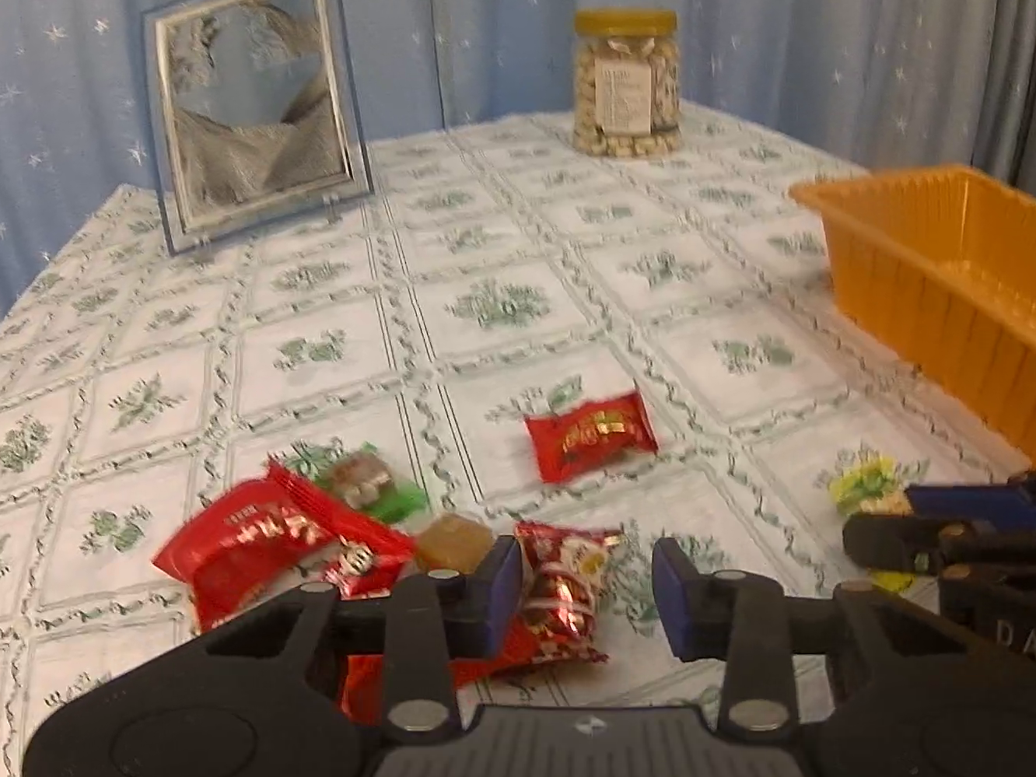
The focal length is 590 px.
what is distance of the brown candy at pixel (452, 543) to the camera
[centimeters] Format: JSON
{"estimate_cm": 17.3}

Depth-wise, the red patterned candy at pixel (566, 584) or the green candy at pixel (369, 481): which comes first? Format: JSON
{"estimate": "red patterned candy"}

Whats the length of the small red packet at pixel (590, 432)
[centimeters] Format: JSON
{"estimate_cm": 4.4}

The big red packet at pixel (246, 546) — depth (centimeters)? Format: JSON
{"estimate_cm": 15.4}

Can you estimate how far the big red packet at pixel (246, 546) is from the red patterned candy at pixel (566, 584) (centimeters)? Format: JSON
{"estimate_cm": 10.0}

